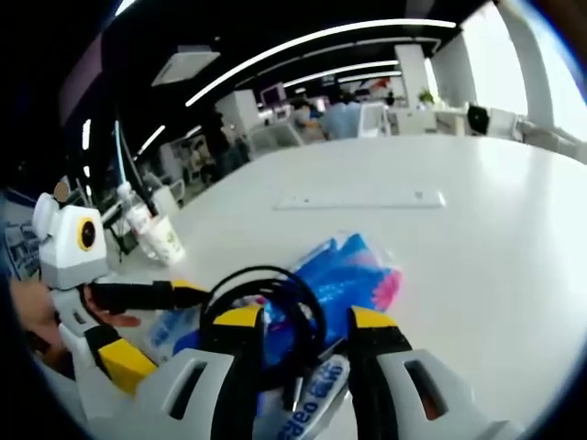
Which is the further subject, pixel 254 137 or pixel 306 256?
pixel 254 137

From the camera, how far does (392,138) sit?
65.2cm

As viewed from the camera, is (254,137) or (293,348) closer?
(293,348)

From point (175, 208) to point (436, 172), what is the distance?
7.013 feet

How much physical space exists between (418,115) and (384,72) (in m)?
2.84

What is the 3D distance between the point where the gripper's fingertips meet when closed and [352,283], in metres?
0.05

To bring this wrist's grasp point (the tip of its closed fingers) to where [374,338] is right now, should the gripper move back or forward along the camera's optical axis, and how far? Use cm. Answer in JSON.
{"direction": "back", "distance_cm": 5.7}

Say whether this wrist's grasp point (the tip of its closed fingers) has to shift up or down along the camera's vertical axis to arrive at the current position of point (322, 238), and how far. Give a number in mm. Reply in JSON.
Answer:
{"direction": "up", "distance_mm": 35}

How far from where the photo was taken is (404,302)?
142mm

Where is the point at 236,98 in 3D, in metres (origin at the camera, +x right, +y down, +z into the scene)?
(-1.771, -3.342, 4.203)

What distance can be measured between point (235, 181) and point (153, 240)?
0.45 meters

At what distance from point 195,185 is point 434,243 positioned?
4444 millimetres

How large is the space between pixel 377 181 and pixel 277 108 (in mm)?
3376

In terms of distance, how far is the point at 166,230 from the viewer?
0.28m

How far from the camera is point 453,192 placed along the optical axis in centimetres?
25.3

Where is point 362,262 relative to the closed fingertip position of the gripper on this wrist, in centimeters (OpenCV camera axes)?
(4.4, -2.0, 4.1)

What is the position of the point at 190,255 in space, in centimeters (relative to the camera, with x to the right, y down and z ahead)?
(-20.3, 5.8, 30.8)

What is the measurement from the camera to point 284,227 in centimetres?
30.1

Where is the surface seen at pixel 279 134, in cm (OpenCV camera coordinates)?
(-28.6, -110.5, 222.2)

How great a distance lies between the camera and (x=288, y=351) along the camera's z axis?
0.12 metres

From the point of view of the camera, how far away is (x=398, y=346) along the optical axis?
6.1 cm

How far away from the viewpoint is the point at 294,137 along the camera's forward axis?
1.98 metres

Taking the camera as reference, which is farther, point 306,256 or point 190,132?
point 190,132

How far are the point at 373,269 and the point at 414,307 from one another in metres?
0.05

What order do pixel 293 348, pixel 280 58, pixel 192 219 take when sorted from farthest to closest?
pixel 280 58, pixel 192 219, pixel 293 348

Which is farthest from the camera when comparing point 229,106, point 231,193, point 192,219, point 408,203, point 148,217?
point 229,106

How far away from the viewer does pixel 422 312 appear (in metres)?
0.13
